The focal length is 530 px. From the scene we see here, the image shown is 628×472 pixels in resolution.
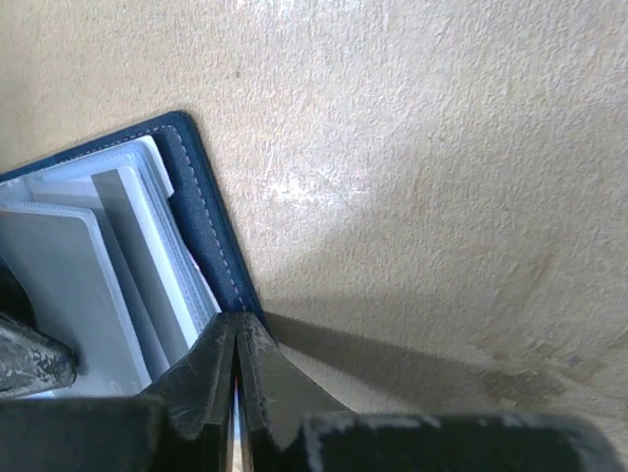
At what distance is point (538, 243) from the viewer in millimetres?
106

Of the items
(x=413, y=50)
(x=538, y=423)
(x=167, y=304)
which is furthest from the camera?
(x=167, y=304)

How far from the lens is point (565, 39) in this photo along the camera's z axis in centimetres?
9.1

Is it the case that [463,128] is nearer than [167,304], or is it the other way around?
[463,128]

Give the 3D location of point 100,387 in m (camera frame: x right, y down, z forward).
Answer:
(-0.074, 0.052, 0.174)

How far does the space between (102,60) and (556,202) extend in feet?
0.38

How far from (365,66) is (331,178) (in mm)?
26

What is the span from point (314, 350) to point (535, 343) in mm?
55

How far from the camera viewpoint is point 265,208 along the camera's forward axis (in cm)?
13.3

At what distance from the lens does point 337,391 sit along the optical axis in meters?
0.15

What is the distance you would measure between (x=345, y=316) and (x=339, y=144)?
0.04 m

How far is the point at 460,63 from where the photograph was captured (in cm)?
10.0

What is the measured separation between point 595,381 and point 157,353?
115 mm

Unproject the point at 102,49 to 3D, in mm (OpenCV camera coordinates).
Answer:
(-58, -51, 138)

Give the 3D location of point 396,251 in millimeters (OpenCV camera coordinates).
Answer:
(18, 3, 121)

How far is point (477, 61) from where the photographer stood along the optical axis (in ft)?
0.32

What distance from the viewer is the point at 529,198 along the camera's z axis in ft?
0.34

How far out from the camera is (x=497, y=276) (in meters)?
0.11

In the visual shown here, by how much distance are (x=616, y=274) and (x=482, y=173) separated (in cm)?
2.9

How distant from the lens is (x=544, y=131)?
0.322 feet

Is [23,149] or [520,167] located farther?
[23,149]

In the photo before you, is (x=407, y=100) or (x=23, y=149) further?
(x=23, y=149)

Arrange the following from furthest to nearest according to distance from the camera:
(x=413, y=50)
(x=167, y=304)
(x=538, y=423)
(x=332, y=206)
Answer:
1. (x=167, y=304)
2. (x=332, y=206)
3. (x=413, y=50)
4. (x=538, y=423)
